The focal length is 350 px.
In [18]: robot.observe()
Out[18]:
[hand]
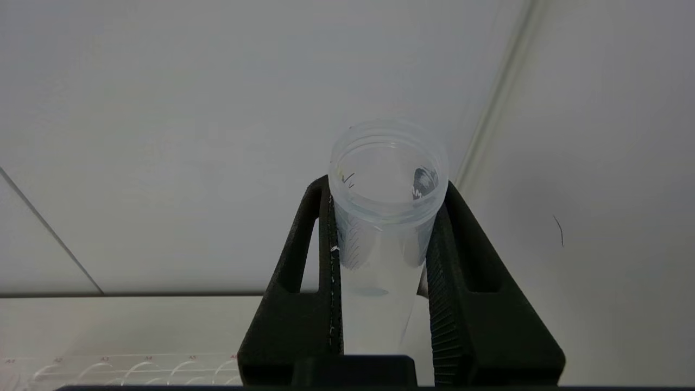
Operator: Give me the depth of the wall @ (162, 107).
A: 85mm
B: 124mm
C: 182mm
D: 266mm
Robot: D
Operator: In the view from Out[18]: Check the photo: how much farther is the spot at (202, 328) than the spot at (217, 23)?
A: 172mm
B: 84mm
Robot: A
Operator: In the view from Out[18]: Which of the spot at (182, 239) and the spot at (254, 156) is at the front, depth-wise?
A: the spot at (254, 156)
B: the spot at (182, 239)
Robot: A
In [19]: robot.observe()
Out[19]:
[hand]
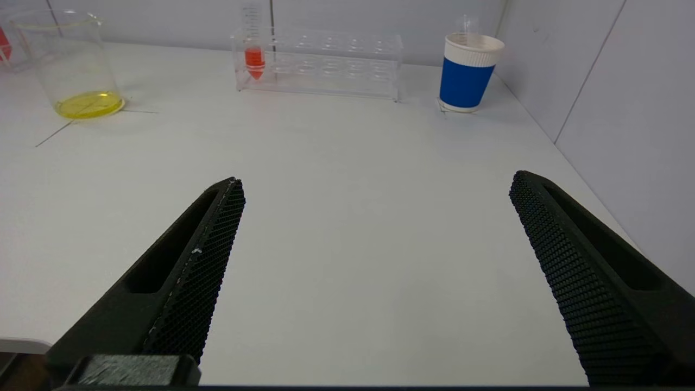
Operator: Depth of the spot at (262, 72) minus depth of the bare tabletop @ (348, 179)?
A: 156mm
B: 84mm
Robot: A
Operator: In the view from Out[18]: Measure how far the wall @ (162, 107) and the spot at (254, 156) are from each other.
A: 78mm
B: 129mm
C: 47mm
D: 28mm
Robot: A
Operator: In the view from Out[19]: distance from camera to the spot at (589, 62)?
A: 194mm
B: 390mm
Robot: B
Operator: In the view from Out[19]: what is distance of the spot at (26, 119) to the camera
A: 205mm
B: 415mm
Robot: B
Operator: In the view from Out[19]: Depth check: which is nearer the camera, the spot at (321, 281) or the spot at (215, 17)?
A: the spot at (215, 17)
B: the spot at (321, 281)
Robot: B
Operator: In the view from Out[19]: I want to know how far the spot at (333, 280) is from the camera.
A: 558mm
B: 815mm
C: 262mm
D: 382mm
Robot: C
